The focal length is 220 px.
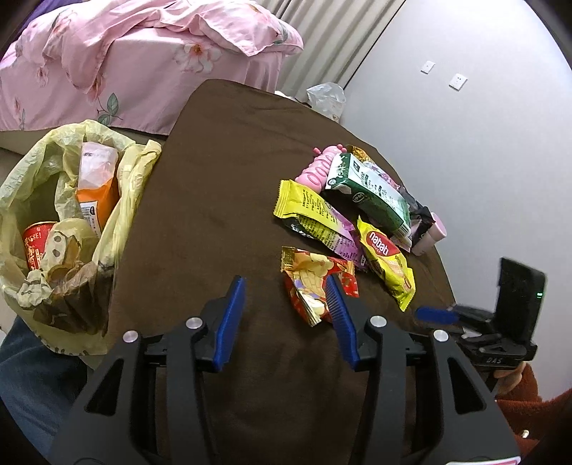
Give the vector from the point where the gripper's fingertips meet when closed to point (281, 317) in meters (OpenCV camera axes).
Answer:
(-0.001, 0.033, 0.028)

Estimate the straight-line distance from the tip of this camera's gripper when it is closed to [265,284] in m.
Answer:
0.041

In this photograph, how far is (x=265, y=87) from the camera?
45.1cm

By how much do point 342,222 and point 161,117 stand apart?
0.502 metres

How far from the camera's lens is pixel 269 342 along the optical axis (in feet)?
0.466

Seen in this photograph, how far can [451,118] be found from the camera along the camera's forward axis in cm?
64.7

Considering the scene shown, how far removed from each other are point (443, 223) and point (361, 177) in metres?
0.611

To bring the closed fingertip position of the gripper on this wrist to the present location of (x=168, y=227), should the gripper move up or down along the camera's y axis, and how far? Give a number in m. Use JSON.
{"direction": "up", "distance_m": 0.036}

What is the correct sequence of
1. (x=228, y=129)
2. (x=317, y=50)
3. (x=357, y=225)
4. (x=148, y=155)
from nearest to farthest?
(x=148, y=155) < (x=357, y=225) < (x=228, y=129) < (x=317, y=50)

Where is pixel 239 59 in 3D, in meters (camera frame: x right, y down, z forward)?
(-0.090, -0.347, 0.347)

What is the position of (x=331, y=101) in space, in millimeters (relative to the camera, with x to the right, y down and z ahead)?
(379, -1007, 1494)

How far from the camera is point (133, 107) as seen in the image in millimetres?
400

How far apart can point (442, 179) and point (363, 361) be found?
89.8 centimetres

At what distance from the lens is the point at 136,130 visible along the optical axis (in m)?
0.454

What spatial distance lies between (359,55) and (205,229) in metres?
2.333

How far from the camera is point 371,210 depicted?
28.2 centimetres

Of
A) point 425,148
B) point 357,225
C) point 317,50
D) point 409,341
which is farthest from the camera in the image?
point 317,50

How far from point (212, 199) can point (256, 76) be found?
375mm

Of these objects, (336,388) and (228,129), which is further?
(228,129)

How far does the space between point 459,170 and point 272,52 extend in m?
0.745

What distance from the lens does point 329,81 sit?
180.7 cm

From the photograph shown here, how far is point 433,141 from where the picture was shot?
2.469 feet

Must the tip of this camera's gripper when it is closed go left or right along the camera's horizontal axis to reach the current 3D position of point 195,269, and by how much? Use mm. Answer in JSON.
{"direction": "left", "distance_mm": 63}

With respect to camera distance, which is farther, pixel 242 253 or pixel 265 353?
pixel 242 253

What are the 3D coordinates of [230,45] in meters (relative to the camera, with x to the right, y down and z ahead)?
(-0.101, -0.345, 0.298)

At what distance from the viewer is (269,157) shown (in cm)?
26.8
